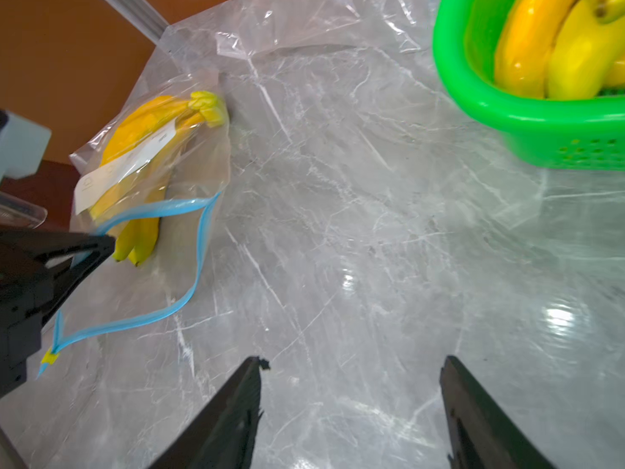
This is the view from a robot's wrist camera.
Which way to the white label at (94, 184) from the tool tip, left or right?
Left.
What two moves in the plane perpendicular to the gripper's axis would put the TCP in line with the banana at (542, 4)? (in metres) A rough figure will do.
Right by 0.11 m, then up by 0.11 m.
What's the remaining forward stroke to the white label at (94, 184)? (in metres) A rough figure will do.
0.25 m.
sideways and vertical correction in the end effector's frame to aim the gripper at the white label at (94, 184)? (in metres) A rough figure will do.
Left by 0.31 m, then down by 0.04 m.
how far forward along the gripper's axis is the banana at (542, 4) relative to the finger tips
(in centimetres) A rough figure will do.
14 cm.
